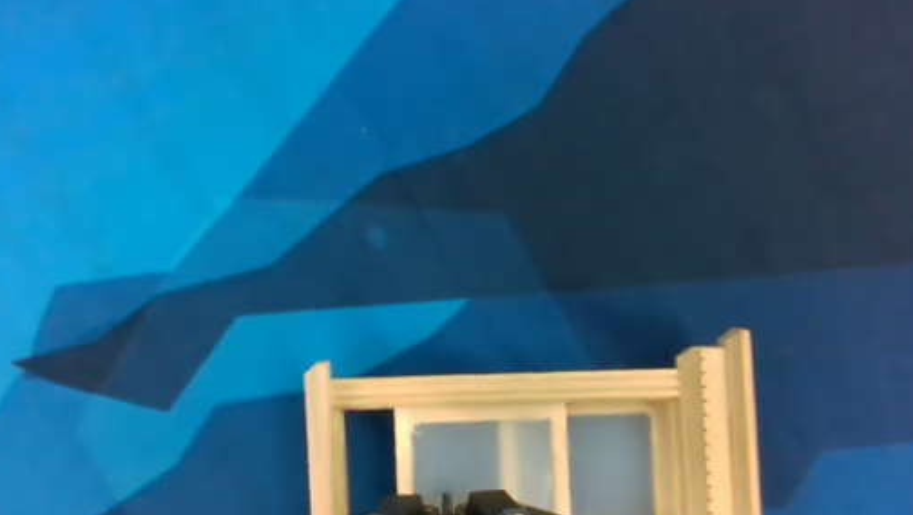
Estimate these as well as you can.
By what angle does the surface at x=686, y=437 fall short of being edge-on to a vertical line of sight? 28°.
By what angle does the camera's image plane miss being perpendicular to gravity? 3°.
